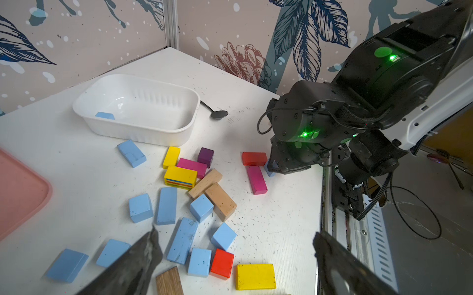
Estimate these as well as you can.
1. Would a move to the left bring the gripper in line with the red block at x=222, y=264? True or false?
True.
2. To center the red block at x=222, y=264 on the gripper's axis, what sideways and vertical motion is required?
Left by 0.02 meters and down by 0.17 meters.
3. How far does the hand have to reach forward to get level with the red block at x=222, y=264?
About 0.08 meters.
